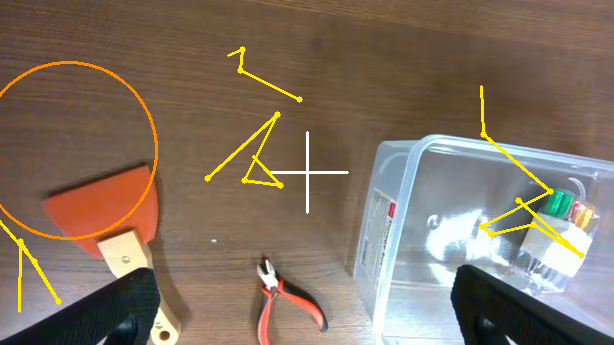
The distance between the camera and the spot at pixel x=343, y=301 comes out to 35.5 cm.
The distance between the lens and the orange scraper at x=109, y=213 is 29.1 cm.
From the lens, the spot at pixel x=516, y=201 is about 37.0 cm away.
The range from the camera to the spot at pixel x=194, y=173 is 30.5 cm.
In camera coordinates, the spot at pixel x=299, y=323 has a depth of 35.1 cm.
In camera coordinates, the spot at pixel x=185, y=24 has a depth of 28.1 cm.
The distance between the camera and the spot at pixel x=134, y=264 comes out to 29.4 cm.
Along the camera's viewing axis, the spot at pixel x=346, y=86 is 31.4 cm out.
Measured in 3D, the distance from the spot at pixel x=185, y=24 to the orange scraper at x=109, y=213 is 18.9 cm.
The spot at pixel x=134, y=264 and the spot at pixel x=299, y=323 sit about 18.6 cm from each other.
